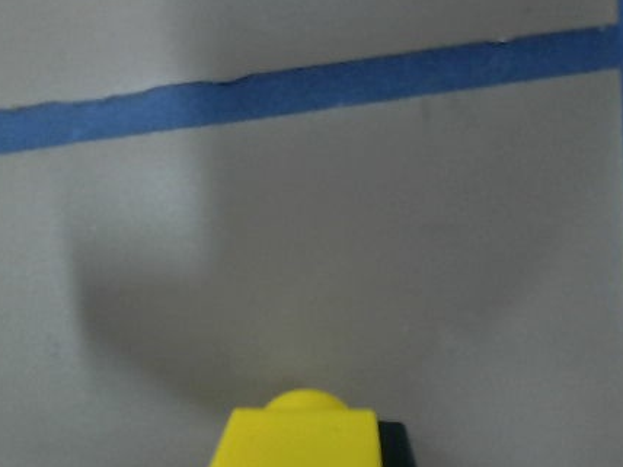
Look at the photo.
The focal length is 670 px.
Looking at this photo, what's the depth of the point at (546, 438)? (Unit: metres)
Estimated at 0.177 metres.
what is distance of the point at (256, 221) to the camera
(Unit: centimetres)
Somewhere near 16.1 centimetres.
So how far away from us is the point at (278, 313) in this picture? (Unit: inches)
6.5 inches.
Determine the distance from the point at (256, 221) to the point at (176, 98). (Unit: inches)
approx 1.3 inches
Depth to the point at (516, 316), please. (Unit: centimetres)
That's 16.9 centimetres.
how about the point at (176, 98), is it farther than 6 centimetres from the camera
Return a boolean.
True
